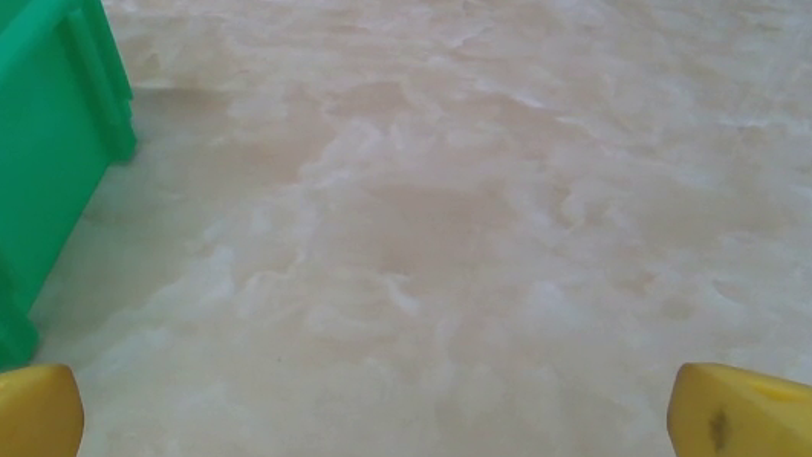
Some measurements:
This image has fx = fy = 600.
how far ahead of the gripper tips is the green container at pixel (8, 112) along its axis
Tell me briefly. The green container at pixel (8, 112): 9.1 centimeters.
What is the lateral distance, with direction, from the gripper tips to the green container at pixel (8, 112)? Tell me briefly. 10.3 centimeters to the left to line up with the green container at pixel (8, 112).
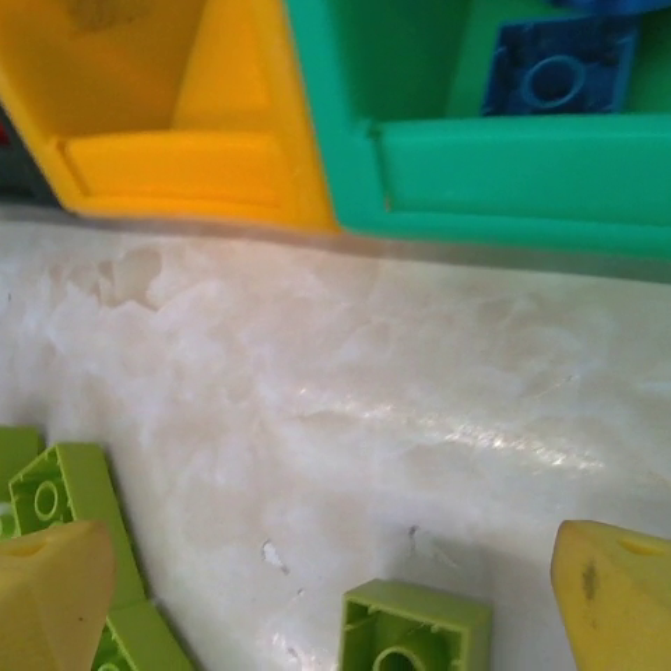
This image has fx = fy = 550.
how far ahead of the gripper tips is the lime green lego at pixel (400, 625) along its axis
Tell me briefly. The lime green lego at pixel (400, 625): 2.5 centimeters.
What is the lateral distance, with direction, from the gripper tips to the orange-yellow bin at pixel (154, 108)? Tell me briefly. 7.1 centimeters to the left to line up with the orange-yellow bin at pixel (154, 108).
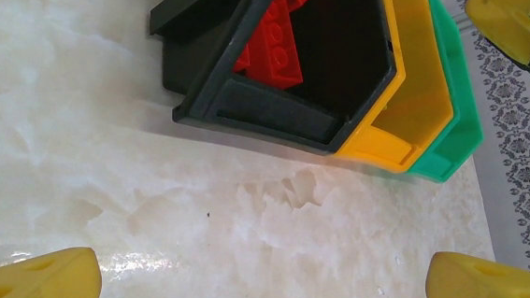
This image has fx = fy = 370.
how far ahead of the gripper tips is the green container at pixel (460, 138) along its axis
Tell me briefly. The green container at pixel (460, 138): 29.2 centimeters.
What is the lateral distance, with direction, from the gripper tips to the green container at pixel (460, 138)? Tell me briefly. 21.7 centimeters to the right to line up with the green container at pixel (460, 138).
